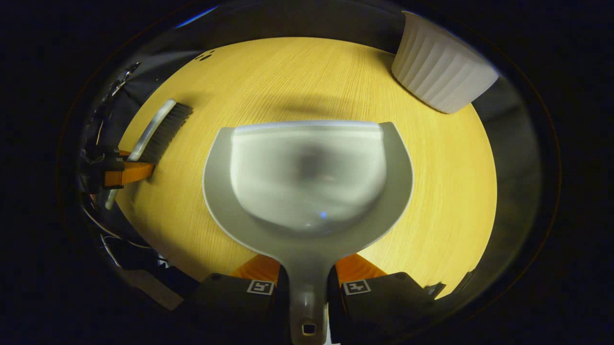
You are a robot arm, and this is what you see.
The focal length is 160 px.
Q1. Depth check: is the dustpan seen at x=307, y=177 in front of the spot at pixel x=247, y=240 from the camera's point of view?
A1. No.

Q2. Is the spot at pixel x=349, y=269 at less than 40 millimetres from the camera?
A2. No.

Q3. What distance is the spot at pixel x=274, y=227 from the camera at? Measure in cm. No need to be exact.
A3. 15 centimetres.

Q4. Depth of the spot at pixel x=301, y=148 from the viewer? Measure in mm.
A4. 168 millimetres.

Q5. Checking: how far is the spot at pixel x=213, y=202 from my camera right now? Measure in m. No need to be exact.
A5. 0.13 metres.

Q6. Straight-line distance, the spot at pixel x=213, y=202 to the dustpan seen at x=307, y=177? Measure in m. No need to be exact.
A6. 0.10 metres.

